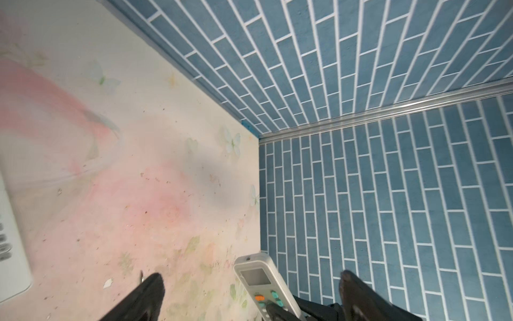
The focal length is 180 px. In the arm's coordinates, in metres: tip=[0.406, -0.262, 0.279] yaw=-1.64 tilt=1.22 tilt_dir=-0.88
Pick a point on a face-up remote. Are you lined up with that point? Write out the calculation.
Face-up remote: pixel (255, 269)
Where the gripper would land if lowered straight down: (42, 250)
Error right in the picture ≈ 0.119 m
Error up in the picture ≈ -0.023 m
Picture right, in the arm's axes = (cos(yaw), sin(yaw)) = (cos(-1.64), sin(-1.64)) = (-0.069, -0.998)
Picture up, in the arm's axes = (-sin(yaw), cos(yaw)) = (0.998, -0.069)
Move = error right × picture right + error up × picture up = 0.119 × (-0.069, -0.998) + (-0.023) × (0.998, -0.069) = (-0.031, -0.117) m
Target = tip + move = (0.406, -0.262) + (-0.031, -0.117) = (0.375, -0.379) m
Distance to move = √((-0.031)² + (-0.117)²) = 0.121 m
Lined up (within 0.02 m)? 0.121 ≥ 0.02, so no
